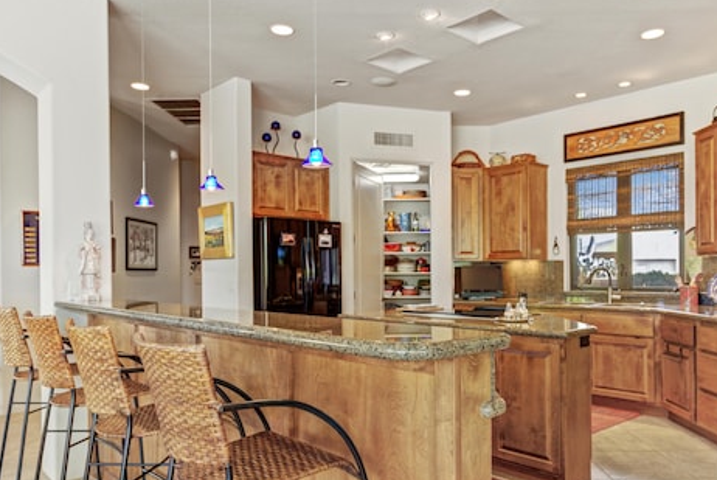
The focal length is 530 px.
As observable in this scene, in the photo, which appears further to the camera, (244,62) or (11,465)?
(244,62)

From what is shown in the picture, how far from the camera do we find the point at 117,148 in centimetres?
646

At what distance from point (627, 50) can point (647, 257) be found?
204cm

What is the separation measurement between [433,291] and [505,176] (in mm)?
1553

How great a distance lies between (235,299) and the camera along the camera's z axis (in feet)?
16.7

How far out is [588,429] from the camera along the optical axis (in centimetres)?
295

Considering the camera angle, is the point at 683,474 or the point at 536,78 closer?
the point at 683,474

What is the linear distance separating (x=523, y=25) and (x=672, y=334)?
8.86 feet

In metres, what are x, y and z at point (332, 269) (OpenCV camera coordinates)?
(-0.26, 0.31, 5.55)

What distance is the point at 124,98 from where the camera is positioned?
5898 millimetres

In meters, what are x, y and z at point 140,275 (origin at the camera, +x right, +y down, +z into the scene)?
(-2.81, 0.47, 7.06)

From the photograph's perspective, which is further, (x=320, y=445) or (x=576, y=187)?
(x=576, y=187)

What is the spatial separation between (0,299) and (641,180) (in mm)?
6276

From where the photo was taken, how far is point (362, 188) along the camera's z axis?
5.95m

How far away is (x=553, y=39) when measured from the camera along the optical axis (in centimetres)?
419

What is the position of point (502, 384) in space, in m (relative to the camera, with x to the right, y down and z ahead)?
(0.86, 0.86, 3.07)

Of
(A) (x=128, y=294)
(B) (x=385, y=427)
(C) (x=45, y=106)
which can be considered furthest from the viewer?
(A) (x=128, y=294)

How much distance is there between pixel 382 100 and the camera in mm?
5710

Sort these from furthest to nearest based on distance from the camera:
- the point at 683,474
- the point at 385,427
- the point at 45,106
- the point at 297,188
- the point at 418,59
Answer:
the point at 297,188
the point at 418,59
the point at 45,106
the point at 683,474
the point at 385,427

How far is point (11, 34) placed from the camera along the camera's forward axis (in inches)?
138

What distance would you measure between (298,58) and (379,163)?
163cm

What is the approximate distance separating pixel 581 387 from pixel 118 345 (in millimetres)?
2697

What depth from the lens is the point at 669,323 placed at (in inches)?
165
